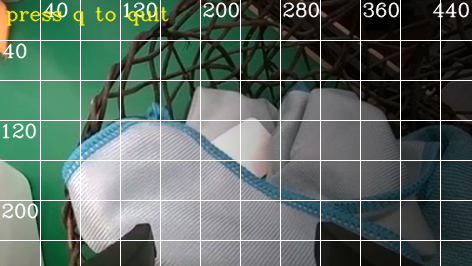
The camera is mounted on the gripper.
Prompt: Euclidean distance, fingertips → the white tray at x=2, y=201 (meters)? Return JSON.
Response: {"answer_m": 0.223}

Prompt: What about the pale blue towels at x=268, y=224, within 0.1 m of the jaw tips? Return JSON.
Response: {"answer": true}

